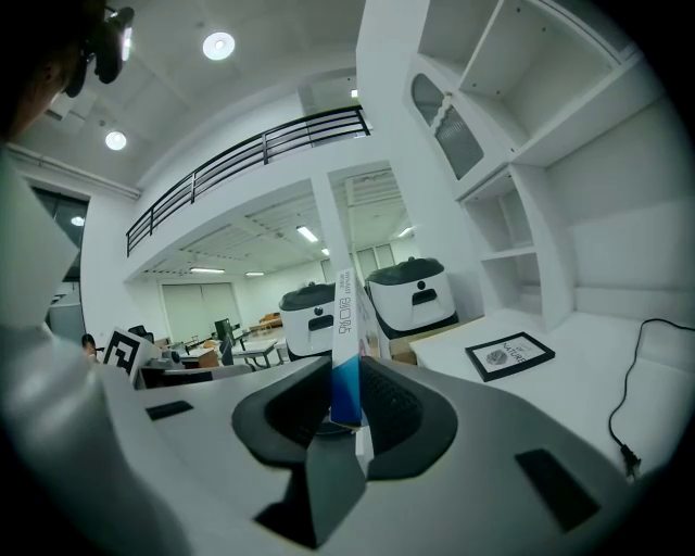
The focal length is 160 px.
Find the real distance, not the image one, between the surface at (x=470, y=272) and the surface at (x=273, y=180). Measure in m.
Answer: roughly 2.247 meters
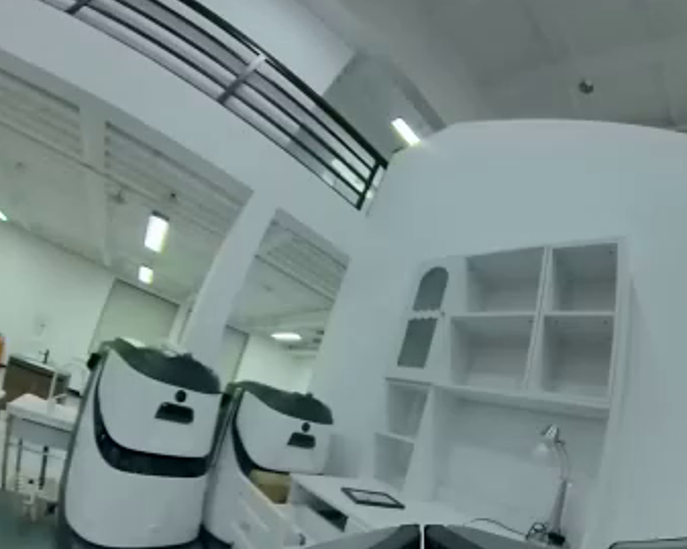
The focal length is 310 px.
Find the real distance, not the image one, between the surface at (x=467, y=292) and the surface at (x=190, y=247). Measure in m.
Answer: roughly 4.087 meters
